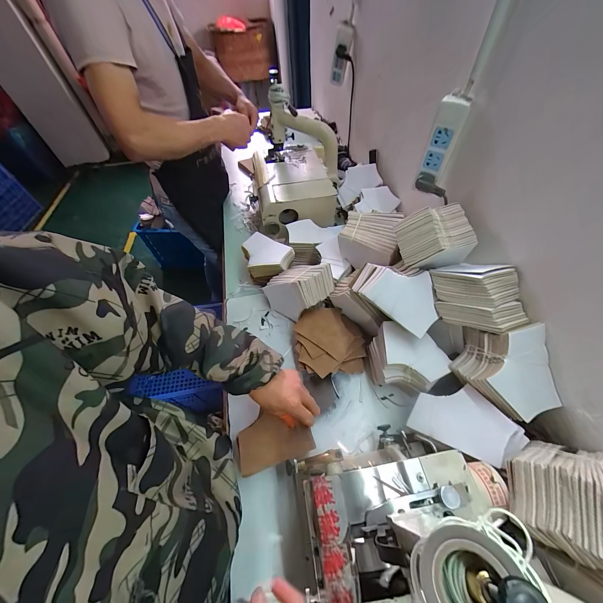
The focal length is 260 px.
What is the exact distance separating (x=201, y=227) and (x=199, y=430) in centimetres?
64.6

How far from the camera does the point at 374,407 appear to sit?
52.6cm

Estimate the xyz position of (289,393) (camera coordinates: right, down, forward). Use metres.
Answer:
(-0.020, 0.149, 0.414)

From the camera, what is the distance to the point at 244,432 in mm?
467

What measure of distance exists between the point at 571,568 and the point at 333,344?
0.416 metres

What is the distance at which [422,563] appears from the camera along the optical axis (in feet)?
0.513

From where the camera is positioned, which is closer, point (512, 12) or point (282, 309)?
point (512, 12)

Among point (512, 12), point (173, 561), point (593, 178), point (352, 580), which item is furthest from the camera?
point (593, 178)

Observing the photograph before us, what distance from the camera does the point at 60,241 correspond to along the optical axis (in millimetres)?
258

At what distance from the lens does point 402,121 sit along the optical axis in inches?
36.33

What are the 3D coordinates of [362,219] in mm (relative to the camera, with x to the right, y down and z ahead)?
(140, -188, 588)

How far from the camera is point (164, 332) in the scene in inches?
14.31

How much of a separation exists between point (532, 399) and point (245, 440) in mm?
467

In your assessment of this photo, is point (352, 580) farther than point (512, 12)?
No

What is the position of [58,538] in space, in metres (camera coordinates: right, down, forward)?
(-0.159, 0.155, 0.167)

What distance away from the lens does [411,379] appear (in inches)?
19.26

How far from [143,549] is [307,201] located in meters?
0.720

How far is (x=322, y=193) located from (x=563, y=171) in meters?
0.492

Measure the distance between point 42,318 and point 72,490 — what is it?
142 millimetres

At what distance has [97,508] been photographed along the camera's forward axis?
199 mm

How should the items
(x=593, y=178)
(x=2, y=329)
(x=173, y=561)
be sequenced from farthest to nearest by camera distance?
1. (x=593, y=178)
2. (x=173, y=561)
3. (x=2, y=329)

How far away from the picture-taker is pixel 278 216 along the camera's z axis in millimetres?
730

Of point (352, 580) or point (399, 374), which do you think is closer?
point (352, 580)
